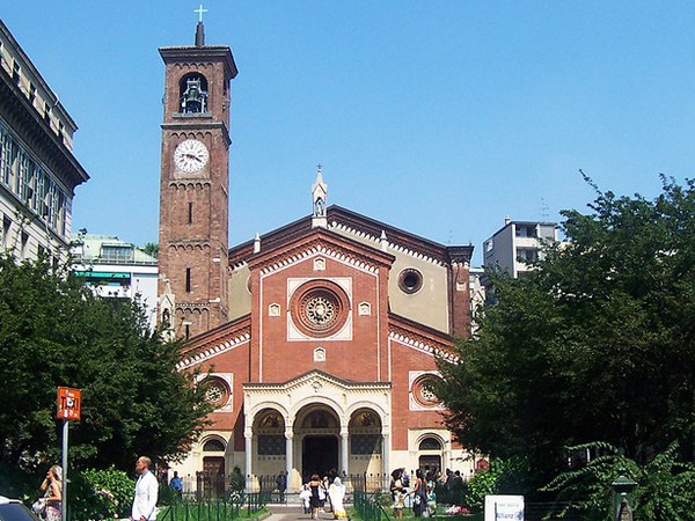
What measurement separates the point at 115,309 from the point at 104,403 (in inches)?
397

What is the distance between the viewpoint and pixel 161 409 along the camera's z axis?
37188 millimetres

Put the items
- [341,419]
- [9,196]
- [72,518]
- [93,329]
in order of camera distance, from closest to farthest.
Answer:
[72,518]
[93,329]
[9,196]
[341,419]

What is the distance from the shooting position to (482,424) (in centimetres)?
3591

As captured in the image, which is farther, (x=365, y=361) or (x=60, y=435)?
(x=365, y=361)

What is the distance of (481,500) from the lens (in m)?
31.2

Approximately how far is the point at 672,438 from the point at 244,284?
46736 millimetres

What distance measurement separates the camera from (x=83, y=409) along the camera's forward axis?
27922mm

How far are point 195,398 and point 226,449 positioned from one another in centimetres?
1613

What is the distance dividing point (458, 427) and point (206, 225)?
87.3ft

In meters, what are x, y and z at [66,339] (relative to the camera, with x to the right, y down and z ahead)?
(-7.54, 2.13, 28.14)

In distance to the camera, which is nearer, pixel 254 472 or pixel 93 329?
pixel 93 329

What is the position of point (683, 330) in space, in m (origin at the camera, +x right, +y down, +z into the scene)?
(7.64, 1.59, 23.80)

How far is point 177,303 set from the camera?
64.6 m

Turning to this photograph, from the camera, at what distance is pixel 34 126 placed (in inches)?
1698

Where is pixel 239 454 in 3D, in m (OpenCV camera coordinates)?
(-5.98, 10.71, 57.88)

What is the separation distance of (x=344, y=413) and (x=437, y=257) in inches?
601

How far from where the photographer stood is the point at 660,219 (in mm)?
26172

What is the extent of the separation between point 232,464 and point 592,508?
38.4 m

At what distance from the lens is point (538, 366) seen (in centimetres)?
2773

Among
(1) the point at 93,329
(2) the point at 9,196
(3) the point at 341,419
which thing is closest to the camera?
(1) the point at 93,329

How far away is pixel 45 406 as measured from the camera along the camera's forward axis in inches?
1041

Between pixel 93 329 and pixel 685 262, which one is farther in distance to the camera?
pixel 93 329
